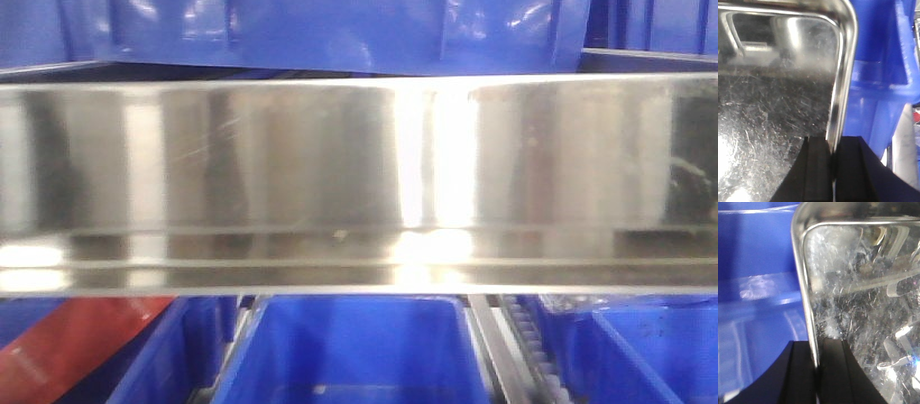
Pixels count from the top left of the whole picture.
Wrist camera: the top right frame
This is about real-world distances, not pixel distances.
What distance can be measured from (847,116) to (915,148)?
15.6 cm

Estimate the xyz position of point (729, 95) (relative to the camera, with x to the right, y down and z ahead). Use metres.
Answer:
(-0.083, -0.005, 0.198)

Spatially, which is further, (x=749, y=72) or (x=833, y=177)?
(x=749, y=72)

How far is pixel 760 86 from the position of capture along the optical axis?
0.652 feet

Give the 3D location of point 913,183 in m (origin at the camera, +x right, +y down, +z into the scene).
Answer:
(0.134, 0.117, 0.296)

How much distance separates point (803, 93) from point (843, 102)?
0.222 ft

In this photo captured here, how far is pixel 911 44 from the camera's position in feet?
0.883

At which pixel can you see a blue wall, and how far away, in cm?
(880, 63), 55.2 cm

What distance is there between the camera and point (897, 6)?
38.0 cm

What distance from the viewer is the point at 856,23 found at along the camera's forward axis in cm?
17.4

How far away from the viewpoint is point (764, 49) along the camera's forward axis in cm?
20.7

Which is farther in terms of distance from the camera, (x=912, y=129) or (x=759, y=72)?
(x=912, y=129)

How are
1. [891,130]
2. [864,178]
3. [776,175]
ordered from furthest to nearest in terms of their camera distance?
[891,130], [776,175], [864,178]

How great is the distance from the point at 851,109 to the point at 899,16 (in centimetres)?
20.9

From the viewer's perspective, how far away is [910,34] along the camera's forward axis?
0.295 meters

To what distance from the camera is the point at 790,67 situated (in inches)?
7.77

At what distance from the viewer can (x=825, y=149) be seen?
106mm

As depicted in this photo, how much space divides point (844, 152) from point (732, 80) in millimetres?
147
